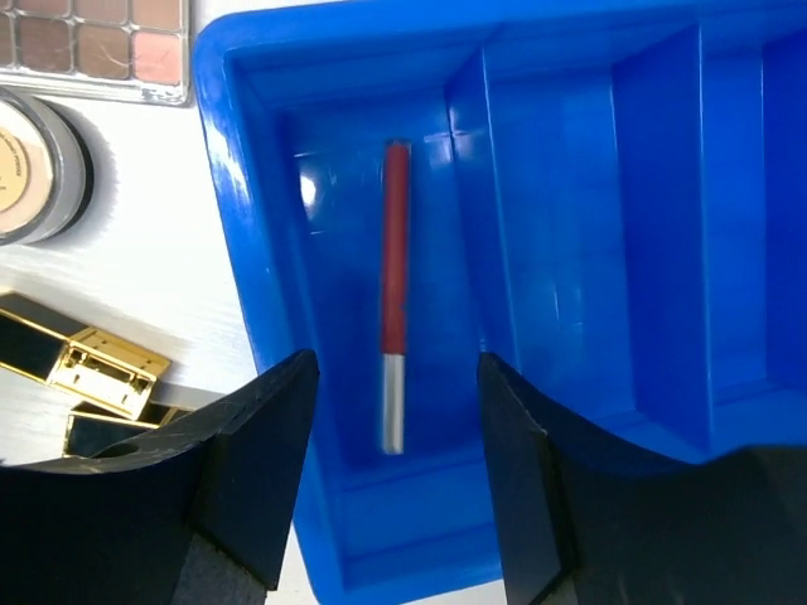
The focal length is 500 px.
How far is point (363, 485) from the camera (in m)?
0.236
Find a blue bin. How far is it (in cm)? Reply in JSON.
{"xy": [609, 150], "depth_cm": 24.0}
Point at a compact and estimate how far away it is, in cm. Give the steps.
Position in the image: (46, 167)
Endpoints: (46, 105), (46, 237)
Apparent span = 237 - 105 = 132 px
Actual span ~ 5.1 cm
Distance = focal length * actual span / apparent span = 500 * 5.1 / 132 = 19.3 cm
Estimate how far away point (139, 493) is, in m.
0.057
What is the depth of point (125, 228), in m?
0.217
